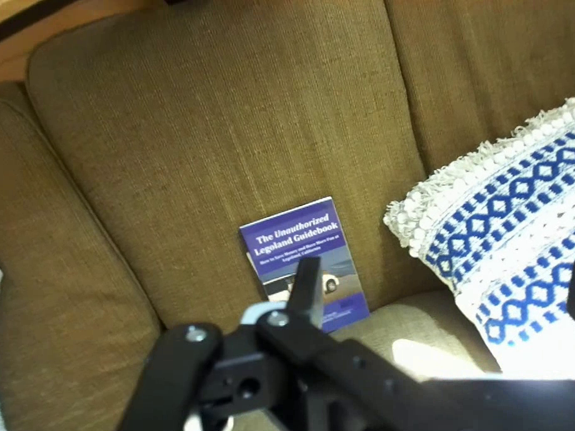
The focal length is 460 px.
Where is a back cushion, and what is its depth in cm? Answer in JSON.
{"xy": [220, 105], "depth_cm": 68.3}
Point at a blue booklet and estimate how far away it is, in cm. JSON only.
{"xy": [299, 233], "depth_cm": 75.1}
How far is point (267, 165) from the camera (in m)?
0.720
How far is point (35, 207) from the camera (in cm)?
67.9
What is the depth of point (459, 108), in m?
0.768
